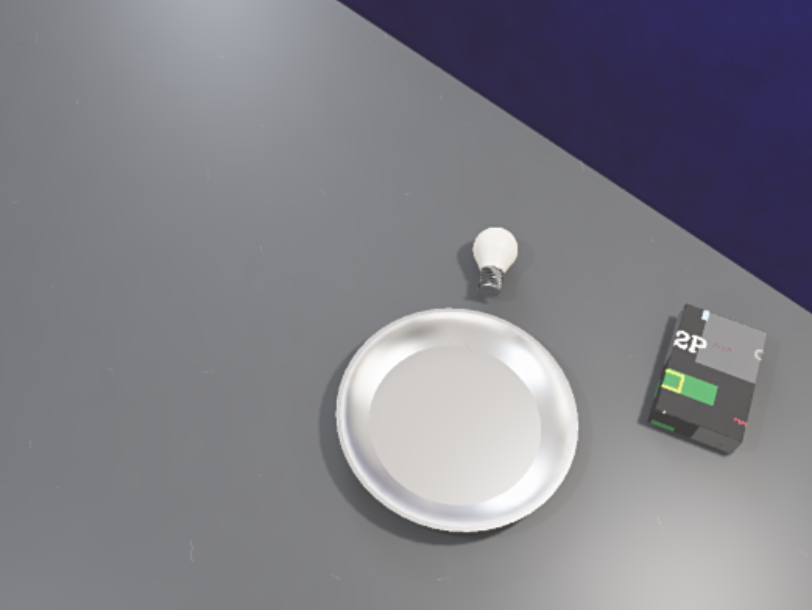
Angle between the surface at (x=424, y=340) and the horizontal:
27 degrees
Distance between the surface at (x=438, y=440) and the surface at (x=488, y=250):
14.4 centimeters
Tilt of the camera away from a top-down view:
31 degrees
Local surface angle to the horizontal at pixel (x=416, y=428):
0 degrees
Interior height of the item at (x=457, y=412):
1.4 centimeters
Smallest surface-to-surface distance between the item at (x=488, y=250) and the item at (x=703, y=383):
12.4 centimeters
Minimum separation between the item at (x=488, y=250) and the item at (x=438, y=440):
1.9 centimeters
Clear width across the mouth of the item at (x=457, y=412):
15.4 centimeters
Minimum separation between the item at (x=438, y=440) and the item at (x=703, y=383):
5.2 centimeters
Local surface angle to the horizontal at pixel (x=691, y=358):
0 degrees
